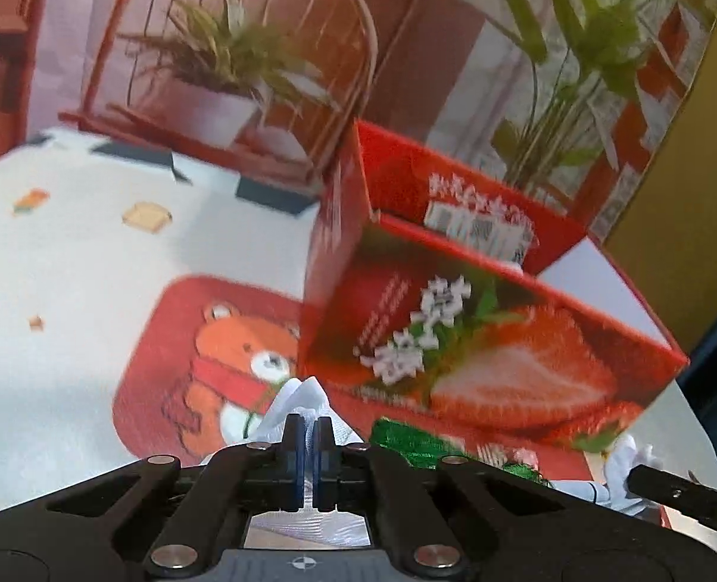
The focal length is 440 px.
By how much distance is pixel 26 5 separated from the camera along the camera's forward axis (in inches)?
17.62

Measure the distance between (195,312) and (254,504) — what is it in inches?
9.32

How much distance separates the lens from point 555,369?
0.293m

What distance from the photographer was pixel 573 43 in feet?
1.821

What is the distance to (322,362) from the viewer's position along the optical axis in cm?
28.7

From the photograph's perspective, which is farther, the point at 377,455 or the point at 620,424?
the point at 620,424

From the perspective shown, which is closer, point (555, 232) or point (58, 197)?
point (58, 197)

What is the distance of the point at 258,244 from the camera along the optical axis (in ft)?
1.347

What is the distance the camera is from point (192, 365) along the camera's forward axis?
26.8 cm

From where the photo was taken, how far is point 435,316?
266 millimetres

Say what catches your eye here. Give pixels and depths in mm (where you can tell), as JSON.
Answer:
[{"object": "open red strawberry box", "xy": [480, 347], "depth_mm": 280}, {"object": "green tassel", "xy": [406, 442]}]

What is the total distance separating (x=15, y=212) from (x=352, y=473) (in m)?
0.377

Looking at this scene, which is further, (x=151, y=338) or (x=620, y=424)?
(x=620, y=424)

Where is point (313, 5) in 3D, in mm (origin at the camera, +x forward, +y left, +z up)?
(526, 50, 399)

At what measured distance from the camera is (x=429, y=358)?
28.5 centimetres

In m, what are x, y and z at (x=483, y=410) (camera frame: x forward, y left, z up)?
(0.316, -0.095, -0.088)

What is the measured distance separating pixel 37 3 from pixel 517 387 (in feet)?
2.678

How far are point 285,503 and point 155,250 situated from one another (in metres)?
0.304
